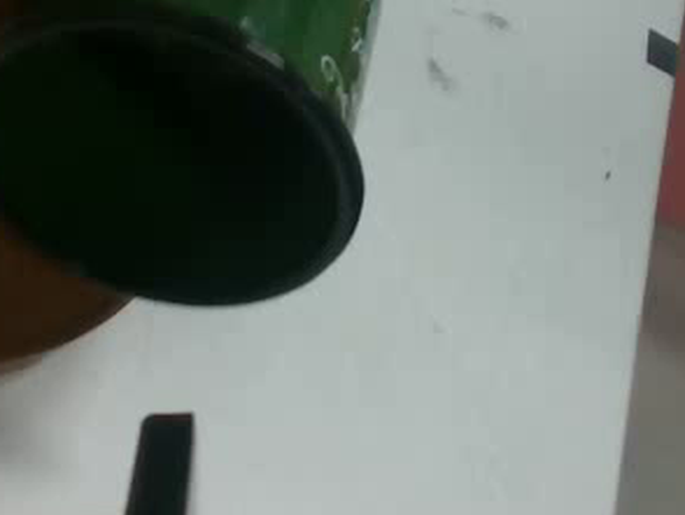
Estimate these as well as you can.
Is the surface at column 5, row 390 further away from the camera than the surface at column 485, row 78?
no

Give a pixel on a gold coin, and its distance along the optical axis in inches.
This photo doesn't show any gold coin.

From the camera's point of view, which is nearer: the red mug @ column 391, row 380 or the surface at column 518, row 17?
This photo doesn't show any red mug.

